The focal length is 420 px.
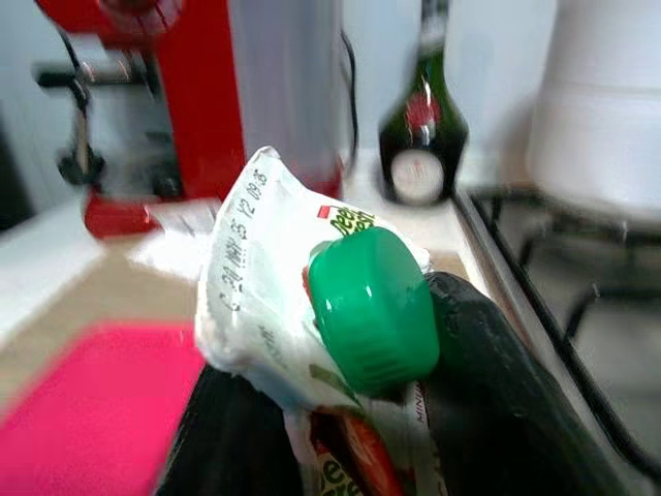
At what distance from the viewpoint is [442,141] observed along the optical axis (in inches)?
17.16

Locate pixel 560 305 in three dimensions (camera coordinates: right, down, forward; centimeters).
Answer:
(15.5, 4.2, 27.4)

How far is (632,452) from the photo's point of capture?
0.587ft

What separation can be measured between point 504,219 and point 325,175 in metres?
0.183

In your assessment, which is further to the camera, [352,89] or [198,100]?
[352,89]

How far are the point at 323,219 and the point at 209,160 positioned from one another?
0.991ft

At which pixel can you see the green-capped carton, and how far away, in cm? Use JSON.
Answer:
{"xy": [311, 301], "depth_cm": 6.7}

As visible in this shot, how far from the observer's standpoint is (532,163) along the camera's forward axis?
0.391 metres

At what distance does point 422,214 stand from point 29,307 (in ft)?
1.220

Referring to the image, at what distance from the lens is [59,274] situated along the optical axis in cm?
35.0

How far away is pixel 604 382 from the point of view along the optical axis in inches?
8.36

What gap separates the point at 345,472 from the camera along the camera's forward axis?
0.211 ft

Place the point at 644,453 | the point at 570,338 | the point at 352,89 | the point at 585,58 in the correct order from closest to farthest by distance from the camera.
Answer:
the point at 644,453 → the point at 570,338 → the point at 585,58 → the point at 352,89

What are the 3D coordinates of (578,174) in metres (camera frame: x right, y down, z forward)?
(0.205, -0.055, 0.336)

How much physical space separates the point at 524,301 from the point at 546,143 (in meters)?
0.161

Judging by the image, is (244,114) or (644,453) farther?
(244,114)

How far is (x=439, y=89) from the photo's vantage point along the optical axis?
434 mm

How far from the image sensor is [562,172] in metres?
0.350
